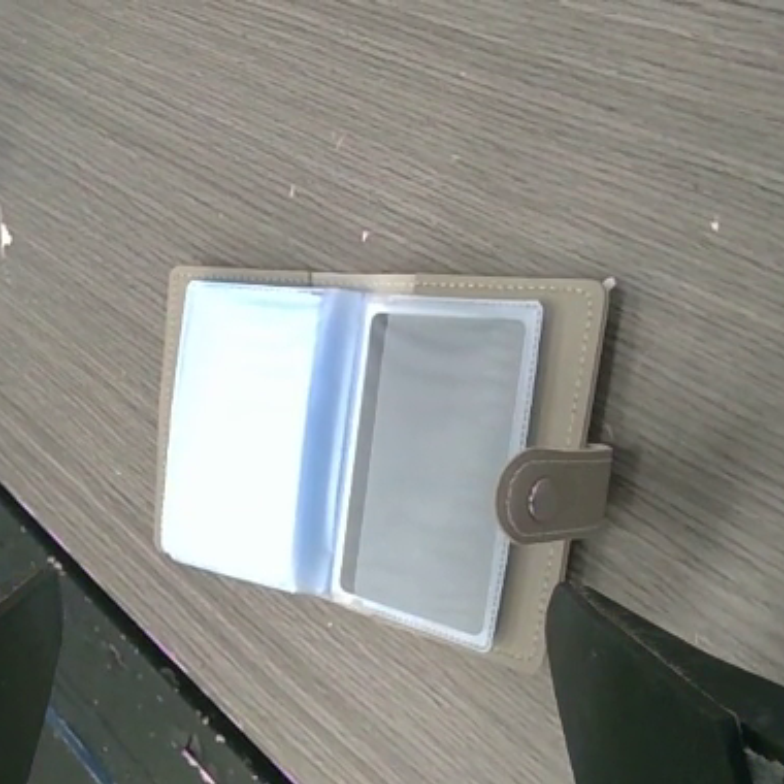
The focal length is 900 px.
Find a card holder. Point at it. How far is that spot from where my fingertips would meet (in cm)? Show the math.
Where the fingertips would meet: pixel (293, 599), depth ≈ 14.9 cm
Card holder: pixel (382, 475), depth ≈ 26.3 cm
Ahead = object depth - fingertip depth = 26.3 - 14.9 = 11.4 cm
Right of the fingertips ≈ 2.4 cm
Down from the fingertips ≈ -2.4 cm
Straight-line distance = sqrt(ahead^2 + right^2 + down^2) = sqrt(11.4^2 + 2.4^2 + (-2.4)^2) = 11.9 cm
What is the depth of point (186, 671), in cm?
33.8
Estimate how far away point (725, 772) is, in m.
0.09
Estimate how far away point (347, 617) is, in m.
0.29
